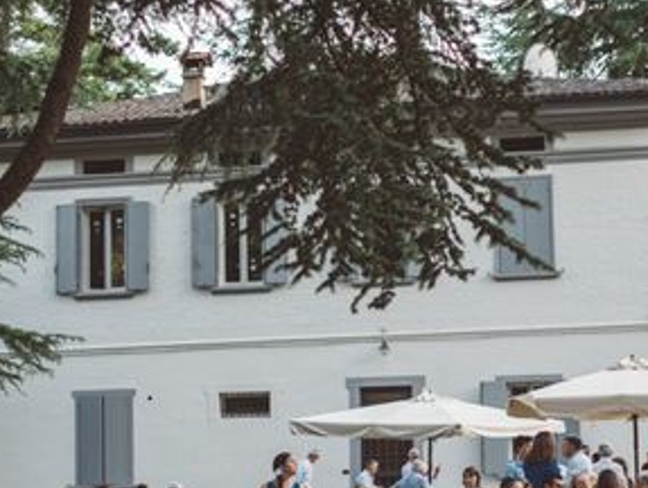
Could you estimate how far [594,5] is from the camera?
36.7ft

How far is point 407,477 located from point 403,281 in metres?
8.98

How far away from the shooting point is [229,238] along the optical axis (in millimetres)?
11418

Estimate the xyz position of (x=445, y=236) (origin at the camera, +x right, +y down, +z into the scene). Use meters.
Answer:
(0.73, -0.05, 10.31)

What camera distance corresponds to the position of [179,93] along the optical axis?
31.5m

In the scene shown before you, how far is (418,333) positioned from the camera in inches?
1048

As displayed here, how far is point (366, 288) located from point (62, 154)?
1807 centimetres

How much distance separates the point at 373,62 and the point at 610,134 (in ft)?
52.7

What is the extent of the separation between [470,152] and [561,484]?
7.38 metres

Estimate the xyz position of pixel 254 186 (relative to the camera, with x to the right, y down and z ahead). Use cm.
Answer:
(-42, -34, 1035)

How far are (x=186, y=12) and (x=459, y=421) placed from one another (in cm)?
947

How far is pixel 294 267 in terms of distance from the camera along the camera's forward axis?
10531mm

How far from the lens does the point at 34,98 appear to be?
46.6ft

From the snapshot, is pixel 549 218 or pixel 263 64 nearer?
pixel 263 64

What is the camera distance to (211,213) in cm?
2741

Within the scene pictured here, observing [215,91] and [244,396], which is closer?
[215,91]

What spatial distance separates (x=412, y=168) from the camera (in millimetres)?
10020

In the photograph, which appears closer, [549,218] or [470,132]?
[470,132]

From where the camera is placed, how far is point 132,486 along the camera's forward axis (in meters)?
27.3

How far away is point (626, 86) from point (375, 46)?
16.2 metres

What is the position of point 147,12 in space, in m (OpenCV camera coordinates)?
(-1.13, -1.48, 11.15)
